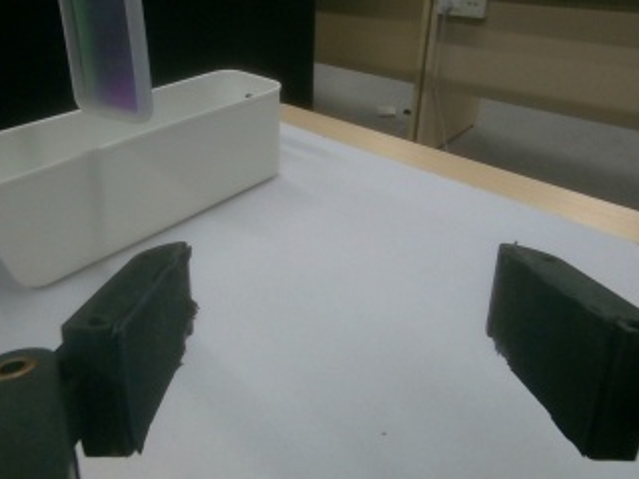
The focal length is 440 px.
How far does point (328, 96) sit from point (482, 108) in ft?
2.764

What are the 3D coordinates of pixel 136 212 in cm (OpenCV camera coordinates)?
(-15.0, -2.2, 34.8)

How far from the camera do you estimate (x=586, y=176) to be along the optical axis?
177.3 centimetres

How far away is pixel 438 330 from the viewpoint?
29.5cm

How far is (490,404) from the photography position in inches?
9.92

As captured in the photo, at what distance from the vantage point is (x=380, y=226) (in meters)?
0.390

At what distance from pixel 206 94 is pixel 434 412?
0.375 meters

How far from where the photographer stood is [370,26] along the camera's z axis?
1.716m

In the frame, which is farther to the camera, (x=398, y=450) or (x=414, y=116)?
(x=414, y=116)

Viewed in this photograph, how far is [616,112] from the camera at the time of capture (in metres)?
1.395

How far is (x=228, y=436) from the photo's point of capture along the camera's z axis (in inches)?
9.18

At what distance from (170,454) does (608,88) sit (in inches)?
63.64

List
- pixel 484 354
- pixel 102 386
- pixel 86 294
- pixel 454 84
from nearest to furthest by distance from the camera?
1. pixel 102 386
2. pixel 484 354
3. pixel 86 294
4. pixel 454 84

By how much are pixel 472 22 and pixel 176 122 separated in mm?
1493

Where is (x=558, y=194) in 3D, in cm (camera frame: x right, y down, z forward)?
(25.0, -4.7, 46.6)

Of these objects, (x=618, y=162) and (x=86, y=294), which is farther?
(x=618, y=162)

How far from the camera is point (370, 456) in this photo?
0.744 ft

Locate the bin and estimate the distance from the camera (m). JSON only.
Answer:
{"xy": [118, 190], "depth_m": 0.328}
